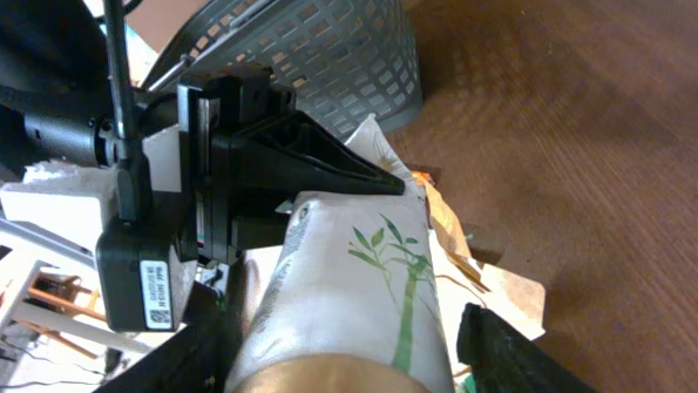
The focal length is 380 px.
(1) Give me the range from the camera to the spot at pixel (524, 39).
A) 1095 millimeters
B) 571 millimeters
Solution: B
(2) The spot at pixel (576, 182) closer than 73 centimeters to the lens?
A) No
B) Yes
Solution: B
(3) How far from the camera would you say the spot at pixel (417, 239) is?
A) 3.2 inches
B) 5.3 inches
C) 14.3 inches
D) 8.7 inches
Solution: B
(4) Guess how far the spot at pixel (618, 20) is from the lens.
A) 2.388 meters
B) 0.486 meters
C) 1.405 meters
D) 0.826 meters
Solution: B
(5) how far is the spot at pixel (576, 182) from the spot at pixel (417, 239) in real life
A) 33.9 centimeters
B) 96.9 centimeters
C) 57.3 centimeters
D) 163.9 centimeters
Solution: A
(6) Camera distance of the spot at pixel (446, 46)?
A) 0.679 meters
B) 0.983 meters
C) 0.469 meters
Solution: A
